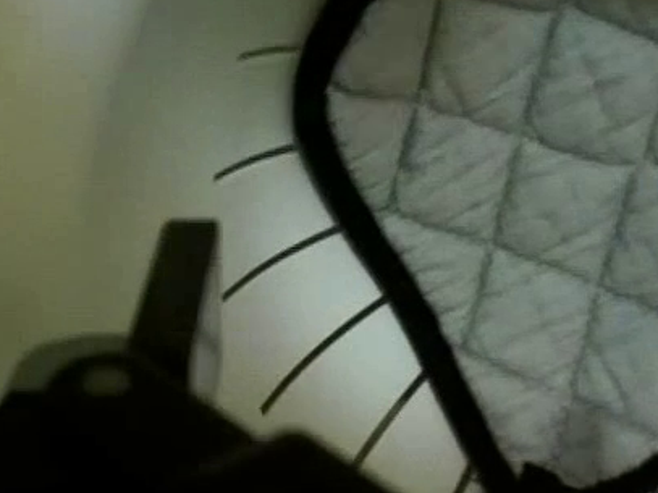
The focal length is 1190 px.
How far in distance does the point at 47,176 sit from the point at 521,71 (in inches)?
5.18

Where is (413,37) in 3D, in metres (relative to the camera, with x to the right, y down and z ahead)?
(0.021, -0.052, 0.291)

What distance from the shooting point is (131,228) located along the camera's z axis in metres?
0.24

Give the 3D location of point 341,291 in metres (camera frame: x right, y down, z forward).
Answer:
(0.003, 0.012, 0.312)

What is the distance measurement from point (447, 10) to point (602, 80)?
0.04 metres

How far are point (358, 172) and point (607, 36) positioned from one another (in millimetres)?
71

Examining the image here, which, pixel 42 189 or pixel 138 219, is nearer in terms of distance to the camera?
pixel 42 189

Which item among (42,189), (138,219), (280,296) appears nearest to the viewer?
(42,189)

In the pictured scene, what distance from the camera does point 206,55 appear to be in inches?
9.70

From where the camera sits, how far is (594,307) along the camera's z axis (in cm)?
31.5

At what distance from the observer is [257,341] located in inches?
11.18

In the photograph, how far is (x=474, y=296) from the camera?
12.53 inches

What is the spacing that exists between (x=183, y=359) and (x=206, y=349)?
13 mm

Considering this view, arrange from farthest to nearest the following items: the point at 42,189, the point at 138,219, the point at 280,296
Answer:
the point at 280,296, the point at 138,219, the point at 42,189

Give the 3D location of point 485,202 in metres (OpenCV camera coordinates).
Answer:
(0.041, -0.012, 0.310)

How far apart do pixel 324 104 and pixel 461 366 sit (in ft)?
0.27

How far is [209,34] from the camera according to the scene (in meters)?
0.24

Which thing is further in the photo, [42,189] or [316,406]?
[316,406]

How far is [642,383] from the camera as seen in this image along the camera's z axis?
0.32 m

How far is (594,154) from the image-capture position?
303mm

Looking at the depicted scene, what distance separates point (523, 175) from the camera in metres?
0.31

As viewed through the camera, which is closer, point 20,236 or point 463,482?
point 20,236

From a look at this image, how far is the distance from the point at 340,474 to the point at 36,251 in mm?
136
